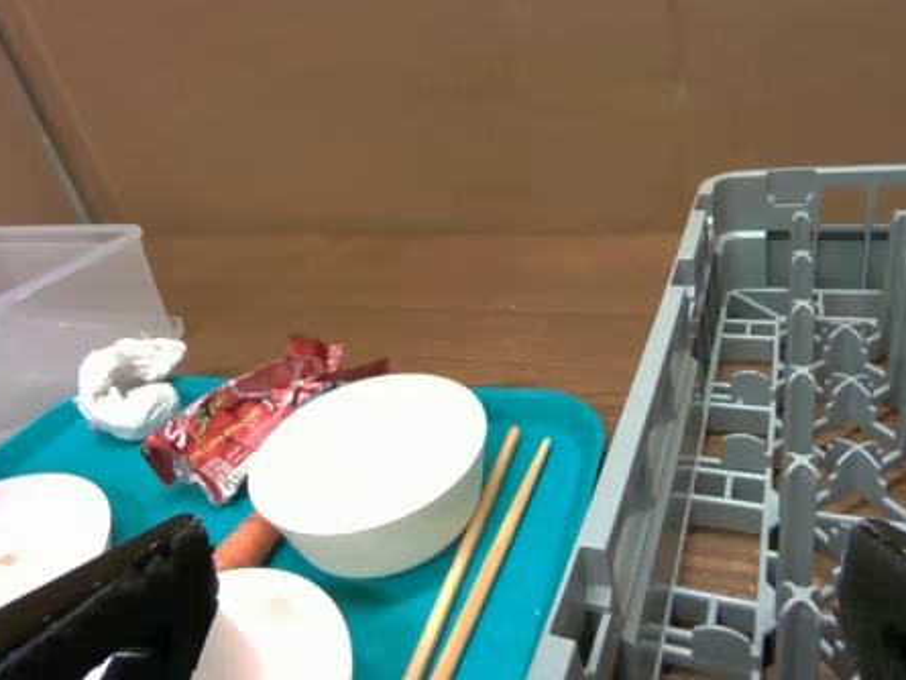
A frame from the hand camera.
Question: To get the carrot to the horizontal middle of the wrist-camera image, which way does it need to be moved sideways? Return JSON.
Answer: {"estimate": "right"}

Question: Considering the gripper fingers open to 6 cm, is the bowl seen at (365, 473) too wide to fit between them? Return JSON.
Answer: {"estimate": true}

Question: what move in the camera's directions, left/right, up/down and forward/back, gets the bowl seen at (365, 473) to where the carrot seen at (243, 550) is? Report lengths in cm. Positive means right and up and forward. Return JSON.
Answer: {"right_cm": -5.7, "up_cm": -3.5, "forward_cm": -1.0}

